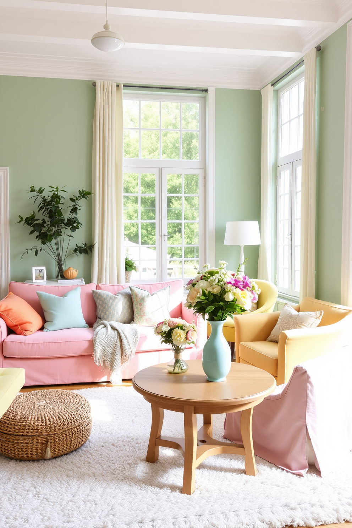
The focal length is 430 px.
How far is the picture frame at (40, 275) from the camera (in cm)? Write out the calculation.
Edges: (39, 266), (39, 281)
Actual size ~ 18.3 cm
Size in the image = 281 - 266 = 15 px
Depth = focal length * actual size / size in the image = 430 * 18.3 / 15 = 524.6 cm
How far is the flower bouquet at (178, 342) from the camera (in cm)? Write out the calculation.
Edges: (175, 318), (175, 373)
Actual size ~ 33.5 cm
Size in the image = 373 - 318 = 55 px
Depth = focal length * actual size / size in the image = 430 * 33.5 / 55 = 261.9 cm
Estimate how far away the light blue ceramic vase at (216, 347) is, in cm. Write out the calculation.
Edges: (217, 321), (216, 381)
Actual size ~ 35.2 cm
Size in the image = sqrt((217 - 216)**2 + (381 - 321)**2) = 60 px
Depth = focal length * actual size / size in the image = 430 * 35.2 / 60 = 252.3 cm
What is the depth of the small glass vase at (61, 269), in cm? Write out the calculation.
Edges: (61, 261), (61, 278)
Actual size ~ 21.4 cm
Size in the image = 278 - 261 = 17 px
Depth = focal length * actual size / size in the image = 430 * 21.4 / 17 = 541.3 cm
